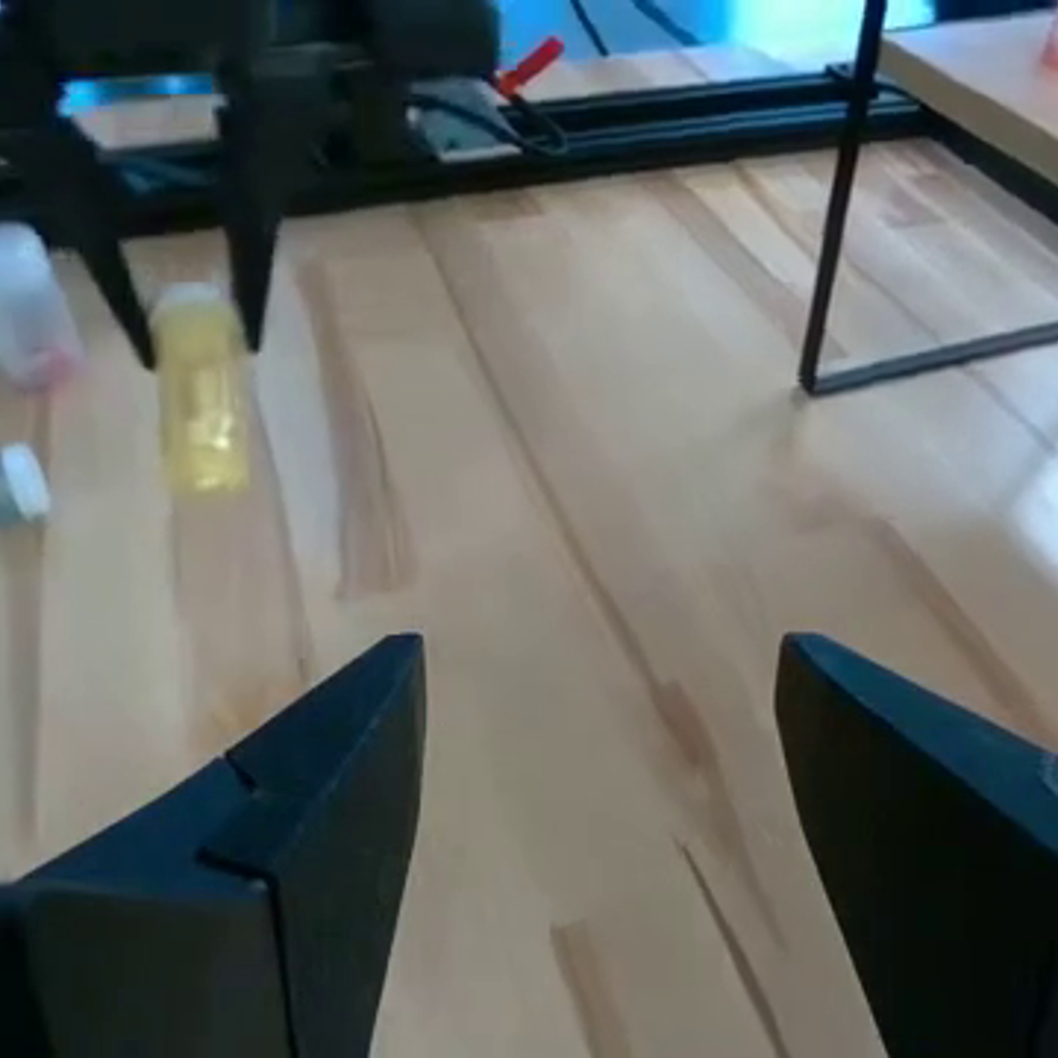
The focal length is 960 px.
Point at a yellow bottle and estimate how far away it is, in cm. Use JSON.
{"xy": [192, 321], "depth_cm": 27.2}
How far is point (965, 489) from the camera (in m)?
0.379
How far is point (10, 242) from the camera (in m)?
0.377
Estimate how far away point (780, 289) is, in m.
0.482
